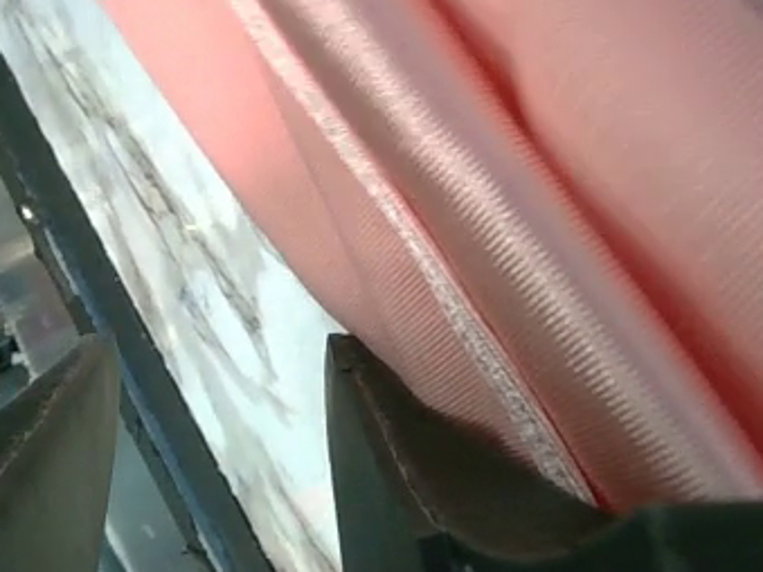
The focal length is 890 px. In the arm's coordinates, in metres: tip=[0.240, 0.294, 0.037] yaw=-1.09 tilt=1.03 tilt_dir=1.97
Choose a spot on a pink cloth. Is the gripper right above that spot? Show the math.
Pink cloth: pixel (557, 176)
Going straight down, the gripper lands at: (342, 295)
Gap right in the picture ≈ 0.044 m
Gap up in the picture ≈ 0.066 m
Picture right, in the arm's axes = (cos(yaw), sin(yaw)) = (cos(-1.09), sin(-1.09)) = (0.462, -0.887)
Picture up, in the arm's axes = (-sin(yaw), cos(yaw)) = (0.887, 0.462)
Move = gap right × picture right + gap up × picture up = 0.044 × (0.462, -0.887) + 0.066 × (0.887, 0.462) = (0.079, -0.009) m
New position = tip + move = (0.240, 0.294) + (0.079, -0.009) = (0.319, 0.285) m
Distance to move = √(0.079² + (-0.009)²) = 0.080 m
Lined up (within 0.02 m)? 0.080 ≥ 0.02, so no
